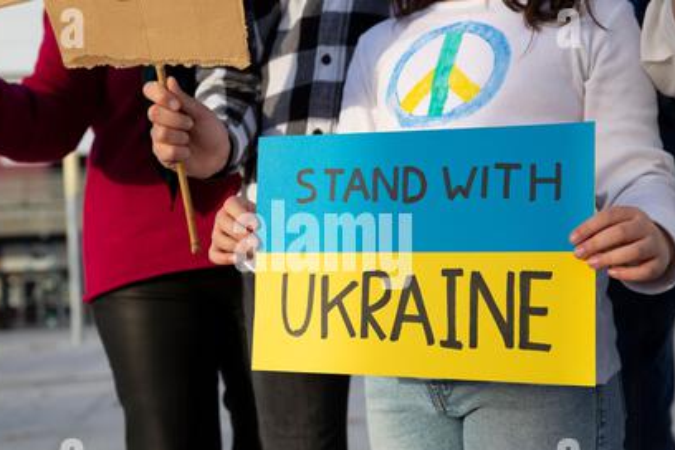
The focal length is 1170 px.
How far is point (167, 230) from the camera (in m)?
1.73
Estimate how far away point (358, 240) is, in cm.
134.8
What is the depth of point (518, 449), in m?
1.38
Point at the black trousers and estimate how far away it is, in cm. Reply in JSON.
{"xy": [182, 381], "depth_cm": 175.1}
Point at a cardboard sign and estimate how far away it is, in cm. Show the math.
Position in the image: (429, 257)
Endpoints: (257, 257), (594, 273)
Apparent span = √((594 - 257)² + (273 - 257)²) = 337 px
Actual span ≈ 38.4 cm
Depth = focal length · actual span / apparent span = 1170 · 38.4 / 337 = 133.3 cm
